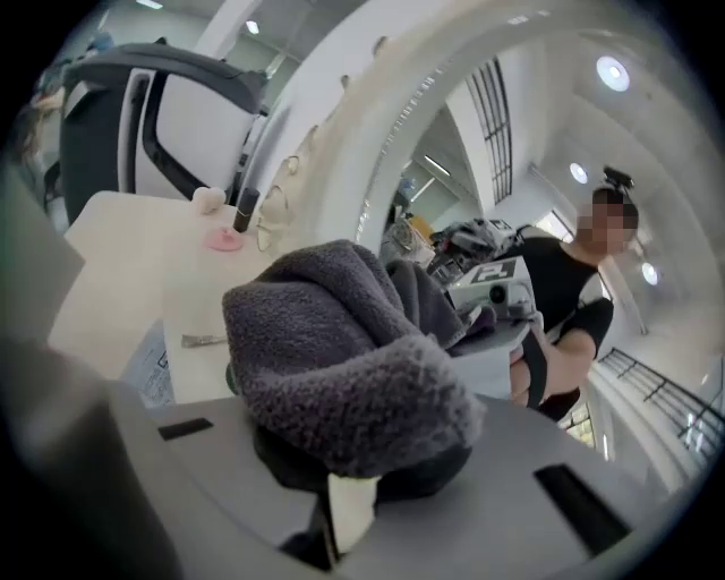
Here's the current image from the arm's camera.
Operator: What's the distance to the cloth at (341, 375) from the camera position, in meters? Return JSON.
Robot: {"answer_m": 0.057}
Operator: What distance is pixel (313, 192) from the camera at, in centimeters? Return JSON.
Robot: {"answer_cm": 11.4}
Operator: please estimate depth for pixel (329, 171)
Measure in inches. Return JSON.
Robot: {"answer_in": 4.1}
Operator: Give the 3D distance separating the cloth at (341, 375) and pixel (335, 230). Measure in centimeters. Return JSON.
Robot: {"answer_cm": 9.5}
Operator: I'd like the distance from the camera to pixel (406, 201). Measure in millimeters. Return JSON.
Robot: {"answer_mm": 811}
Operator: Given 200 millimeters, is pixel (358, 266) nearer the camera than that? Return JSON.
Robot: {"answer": true}
